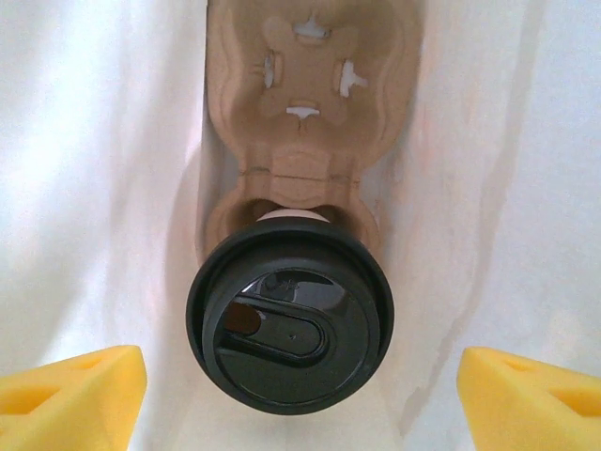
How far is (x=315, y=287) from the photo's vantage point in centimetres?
13.6

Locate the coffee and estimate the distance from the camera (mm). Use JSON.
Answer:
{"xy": [288, 324], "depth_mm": 141}

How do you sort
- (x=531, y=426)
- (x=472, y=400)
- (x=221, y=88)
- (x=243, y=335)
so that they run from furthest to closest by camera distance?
(x=221, y=88) → (x=243, y=335) → (x=472, y=400) → (x=531, y=426)

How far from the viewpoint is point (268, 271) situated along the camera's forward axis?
0.13 m

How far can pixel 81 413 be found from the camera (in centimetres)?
6.9

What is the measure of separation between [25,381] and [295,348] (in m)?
0.09

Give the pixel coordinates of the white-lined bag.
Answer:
(95,188)

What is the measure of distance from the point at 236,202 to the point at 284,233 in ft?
0.26

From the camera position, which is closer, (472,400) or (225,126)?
(472,400)

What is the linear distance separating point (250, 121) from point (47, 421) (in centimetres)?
17.4

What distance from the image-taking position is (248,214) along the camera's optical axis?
0.22 metres

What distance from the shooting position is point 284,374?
0.15m

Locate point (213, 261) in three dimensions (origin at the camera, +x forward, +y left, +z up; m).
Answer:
(0.143, 0.032, -0.014)

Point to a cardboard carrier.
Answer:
[305, 113]

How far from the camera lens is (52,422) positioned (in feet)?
0.20

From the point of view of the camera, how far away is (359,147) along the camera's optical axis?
208mm

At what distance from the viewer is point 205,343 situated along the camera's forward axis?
0.14 meters

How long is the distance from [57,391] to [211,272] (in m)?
0.08

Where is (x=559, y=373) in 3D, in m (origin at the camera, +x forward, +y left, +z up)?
(0.074, -0.053, -0.030)

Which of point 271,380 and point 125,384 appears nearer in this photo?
point 125,384
